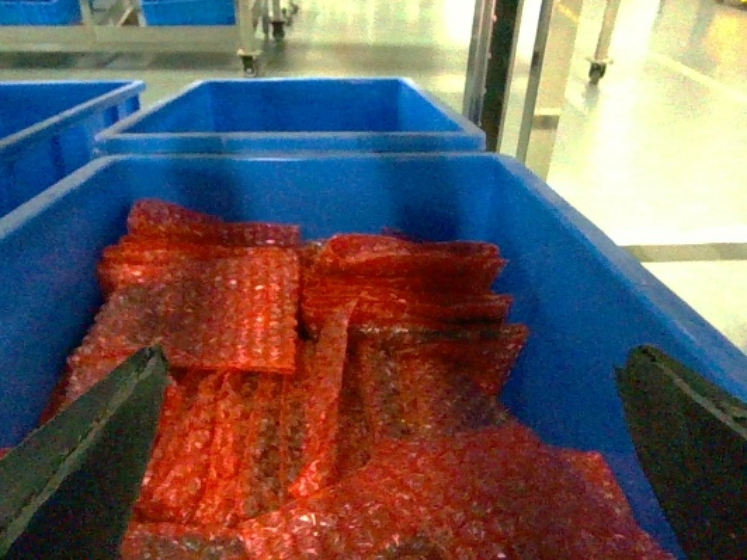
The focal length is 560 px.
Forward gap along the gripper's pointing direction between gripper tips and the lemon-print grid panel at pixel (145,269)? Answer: I don't see the lemon-print grid panel anywhere in the frame.
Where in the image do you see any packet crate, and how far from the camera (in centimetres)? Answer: (20,265), 32.0 cm
